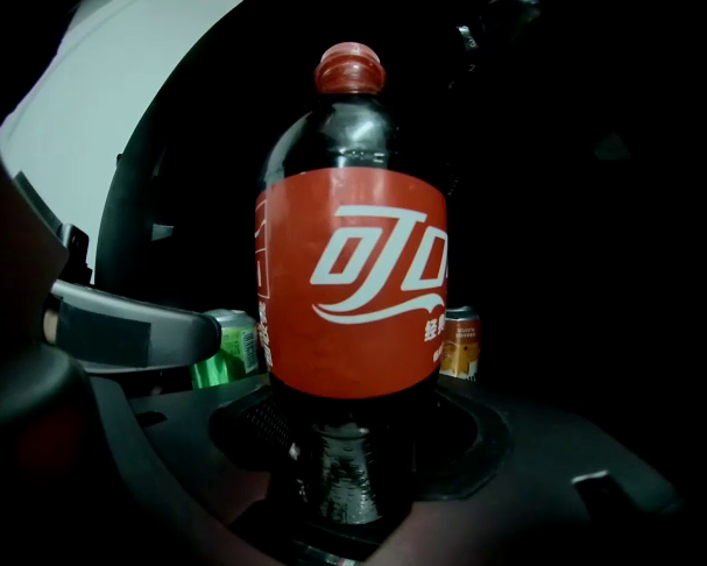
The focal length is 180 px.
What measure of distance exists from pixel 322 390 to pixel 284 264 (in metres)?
0.045

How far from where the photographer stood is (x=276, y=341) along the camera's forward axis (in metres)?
0.061

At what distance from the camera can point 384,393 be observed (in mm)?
57

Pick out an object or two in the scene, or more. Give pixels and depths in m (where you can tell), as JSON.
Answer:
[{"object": "orange can", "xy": [459, 340]}, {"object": "cola bottle", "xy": [351, 281], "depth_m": 0.052}, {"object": "green can", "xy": [230, 348], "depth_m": 0.100}]

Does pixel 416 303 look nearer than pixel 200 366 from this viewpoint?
Yes

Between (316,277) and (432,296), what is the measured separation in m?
0.042

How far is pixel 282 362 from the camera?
2.39 inches

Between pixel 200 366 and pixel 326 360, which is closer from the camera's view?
pixel 326 360

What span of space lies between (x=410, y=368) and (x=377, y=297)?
3.1 centimetres

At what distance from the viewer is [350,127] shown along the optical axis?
5.0 centimetres

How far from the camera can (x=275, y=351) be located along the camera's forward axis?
6.2cm

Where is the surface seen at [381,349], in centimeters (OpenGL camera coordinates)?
(0.9, -2.2, -5.5)

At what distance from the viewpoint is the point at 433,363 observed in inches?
2.68

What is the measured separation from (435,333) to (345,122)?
87 mm

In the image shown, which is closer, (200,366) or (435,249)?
(435,249)

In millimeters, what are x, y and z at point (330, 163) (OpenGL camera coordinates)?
(-7, 37, -49)

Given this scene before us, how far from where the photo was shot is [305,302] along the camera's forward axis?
0.178ft

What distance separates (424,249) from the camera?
58 mm
